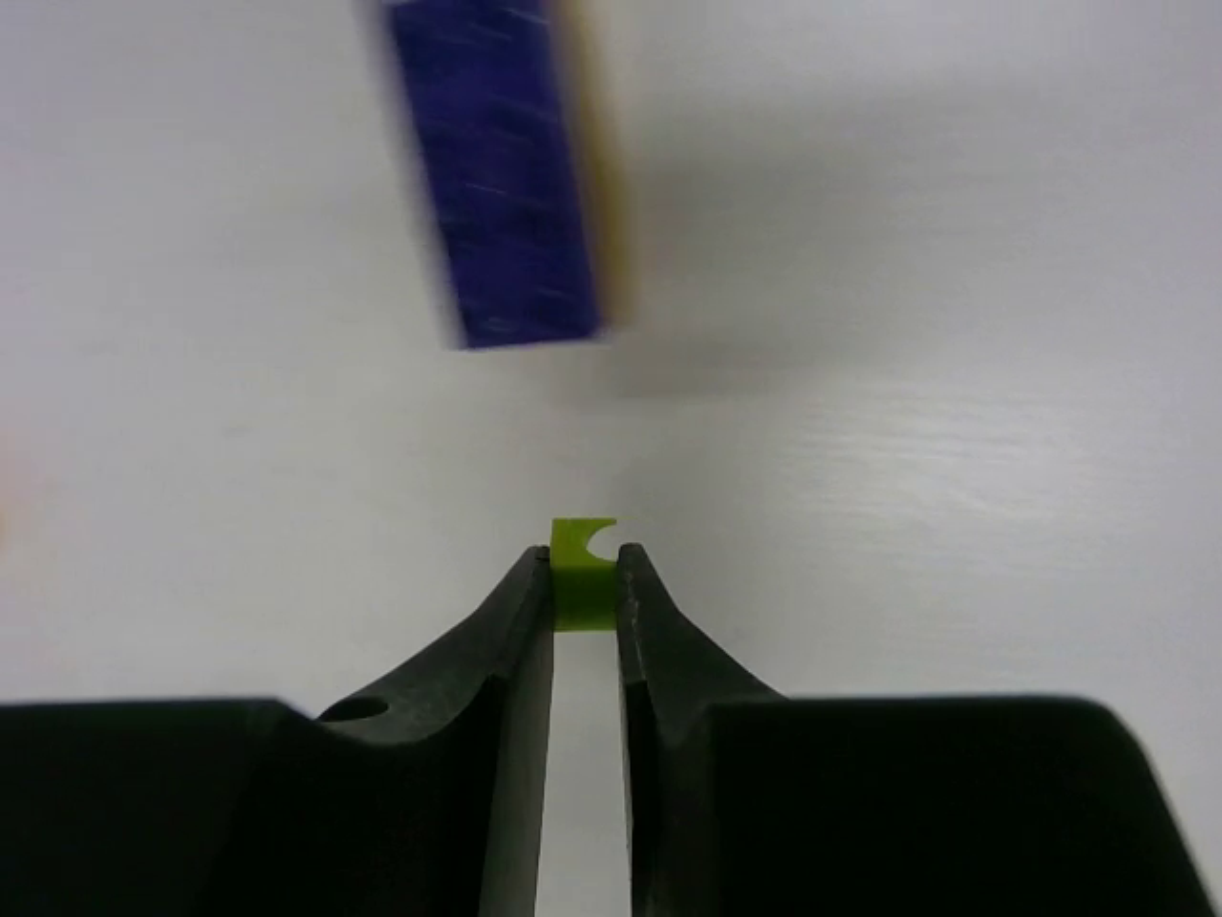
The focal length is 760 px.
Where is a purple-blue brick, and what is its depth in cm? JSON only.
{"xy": [478, 58], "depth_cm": 11.9}
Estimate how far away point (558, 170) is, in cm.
12.5
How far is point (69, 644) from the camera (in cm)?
27.1
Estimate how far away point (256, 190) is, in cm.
16.8
